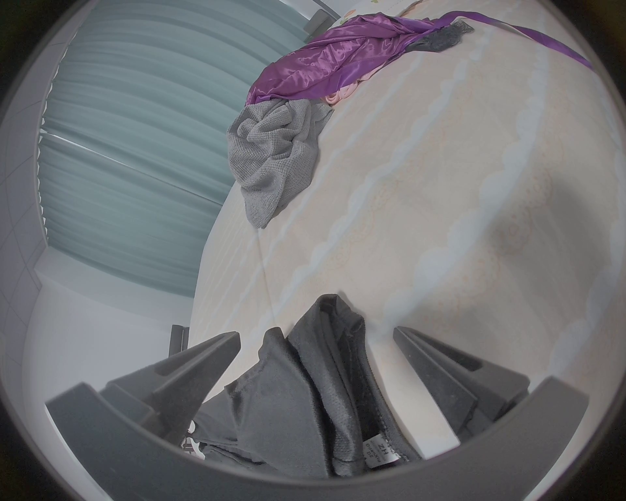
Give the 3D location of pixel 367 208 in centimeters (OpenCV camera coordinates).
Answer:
(4.2, -3.2, 12.4)

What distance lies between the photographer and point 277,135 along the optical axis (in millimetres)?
186

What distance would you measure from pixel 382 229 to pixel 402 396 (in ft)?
0.331

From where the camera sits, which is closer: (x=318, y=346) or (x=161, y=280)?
(x=318, y=346)

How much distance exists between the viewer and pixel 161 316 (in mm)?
1696

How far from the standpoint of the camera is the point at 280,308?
0.169m

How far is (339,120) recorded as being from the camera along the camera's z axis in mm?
204

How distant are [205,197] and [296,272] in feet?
5.182

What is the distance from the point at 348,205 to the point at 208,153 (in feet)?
4.831

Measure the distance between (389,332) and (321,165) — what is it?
19.1 centimetres

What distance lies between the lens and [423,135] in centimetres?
9.9

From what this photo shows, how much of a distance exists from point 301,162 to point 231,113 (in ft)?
4.310

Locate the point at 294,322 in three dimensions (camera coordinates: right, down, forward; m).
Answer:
(-0.016, 0.065, 0.146)

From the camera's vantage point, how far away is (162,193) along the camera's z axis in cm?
114.1

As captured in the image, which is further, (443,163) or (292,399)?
(292,399)

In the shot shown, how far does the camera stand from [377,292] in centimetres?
9.8

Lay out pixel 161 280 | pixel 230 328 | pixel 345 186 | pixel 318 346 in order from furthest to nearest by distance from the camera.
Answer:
pixel 161 280 > pixel 230 328 > pixel 345 186 > pixel 318 346

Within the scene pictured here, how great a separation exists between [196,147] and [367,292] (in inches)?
60.99

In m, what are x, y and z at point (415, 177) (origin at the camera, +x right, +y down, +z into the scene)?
(0.070, -0.049, 0.098)

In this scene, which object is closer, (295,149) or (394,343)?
(394,343)

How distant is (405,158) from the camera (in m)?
0.108

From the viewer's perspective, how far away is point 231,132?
0.207m

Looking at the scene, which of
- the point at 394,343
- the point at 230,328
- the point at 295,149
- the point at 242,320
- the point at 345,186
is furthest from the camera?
the point at 230,328
